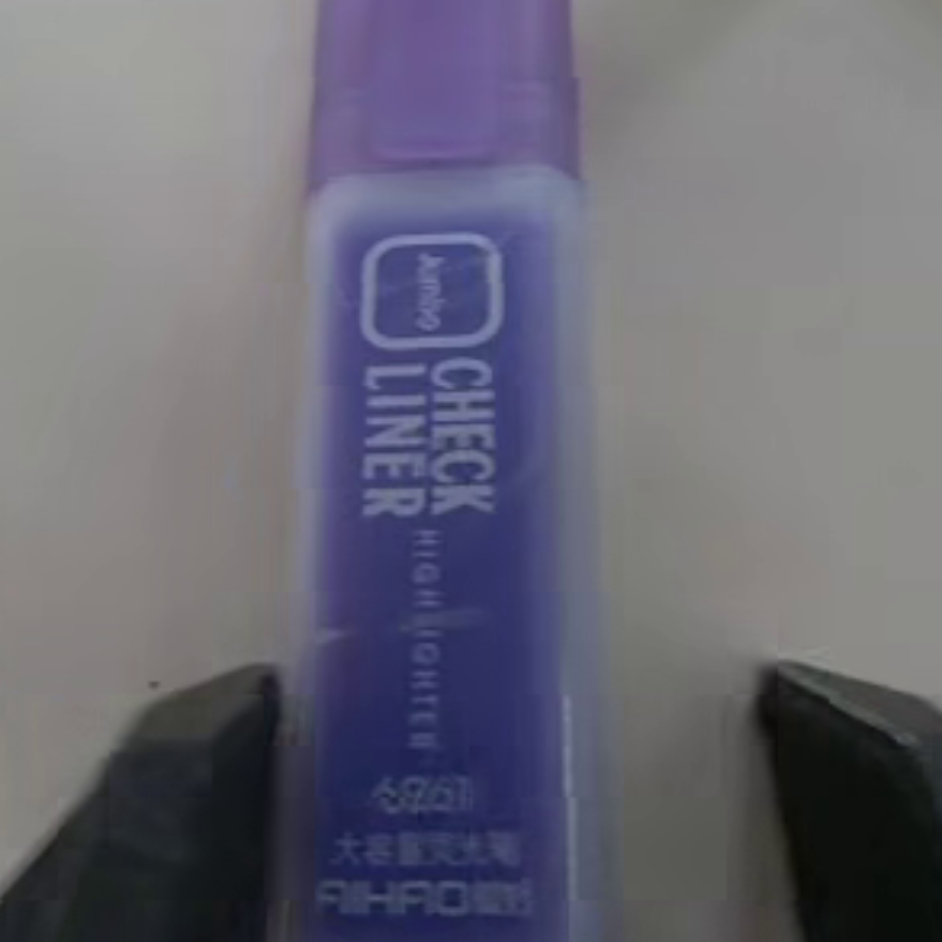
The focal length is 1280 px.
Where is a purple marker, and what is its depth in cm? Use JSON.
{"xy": [442, 860], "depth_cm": 9.0}
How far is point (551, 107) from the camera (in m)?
0.110
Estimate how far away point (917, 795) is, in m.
0.079
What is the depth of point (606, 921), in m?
0.096
